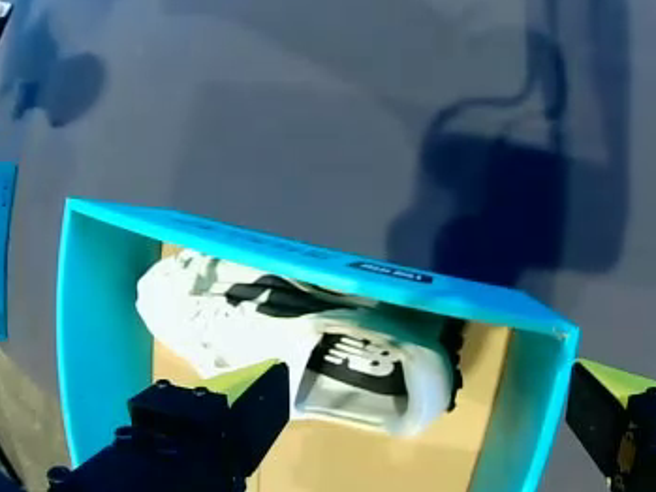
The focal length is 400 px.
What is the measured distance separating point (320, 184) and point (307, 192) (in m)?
0.01

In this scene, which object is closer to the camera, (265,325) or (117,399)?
(265,325)

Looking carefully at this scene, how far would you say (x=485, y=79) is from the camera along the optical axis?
0.32 meters

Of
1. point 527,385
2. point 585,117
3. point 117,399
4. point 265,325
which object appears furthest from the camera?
point 117,399

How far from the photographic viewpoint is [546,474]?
294 mm

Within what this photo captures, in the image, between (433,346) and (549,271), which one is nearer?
(433,346)

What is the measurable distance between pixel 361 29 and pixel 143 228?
0.27m

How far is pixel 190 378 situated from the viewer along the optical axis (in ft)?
1.30

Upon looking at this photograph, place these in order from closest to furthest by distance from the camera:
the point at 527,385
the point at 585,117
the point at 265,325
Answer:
the point at 527,385 → the point at 265,325 → the point at 585,117

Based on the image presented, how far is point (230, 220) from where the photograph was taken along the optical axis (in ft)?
1.27

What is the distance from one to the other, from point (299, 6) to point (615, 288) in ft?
1.39

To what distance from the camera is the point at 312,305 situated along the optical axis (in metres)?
0.28

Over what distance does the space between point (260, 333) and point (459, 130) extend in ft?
0.77

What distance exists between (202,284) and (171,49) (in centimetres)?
30.1

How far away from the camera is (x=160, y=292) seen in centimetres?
31.8

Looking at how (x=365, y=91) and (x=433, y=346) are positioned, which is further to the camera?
(x=365, y=91)

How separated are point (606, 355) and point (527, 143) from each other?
20.9 centimetres

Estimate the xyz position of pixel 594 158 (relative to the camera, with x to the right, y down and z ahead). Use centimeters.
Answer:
(23.2, -7.6, 28.7)

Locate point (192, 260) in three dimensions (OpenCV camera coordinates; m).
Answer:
(-0.113, 0.013, 0.318)

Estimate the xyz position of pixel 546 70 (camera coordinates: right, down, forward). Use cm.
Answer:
(19.4, -16.3, 29.9)

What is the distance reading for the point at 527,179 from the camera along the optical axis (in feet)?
1.00

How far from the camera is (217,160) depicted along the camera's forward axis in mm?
392

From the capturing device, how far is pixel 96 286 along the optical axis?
0.32 m
